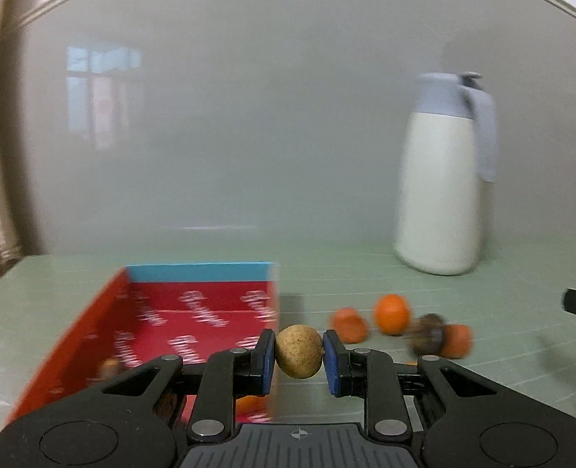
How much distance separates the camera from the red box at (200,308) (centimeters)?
32.2 centimetres

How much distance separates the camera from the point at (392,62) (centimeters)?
41.1 centimetres

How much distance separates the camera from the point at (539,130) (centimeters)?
41.7 centimetres

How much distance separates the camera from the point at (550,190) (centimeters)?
45.1 centimetres

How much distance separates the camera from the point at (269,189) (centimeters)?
48.8 centimetres

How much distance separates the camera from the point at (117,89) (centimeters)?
43.6 centimetres

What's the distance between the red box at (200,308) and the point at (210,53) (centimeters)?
37.6 centimetres

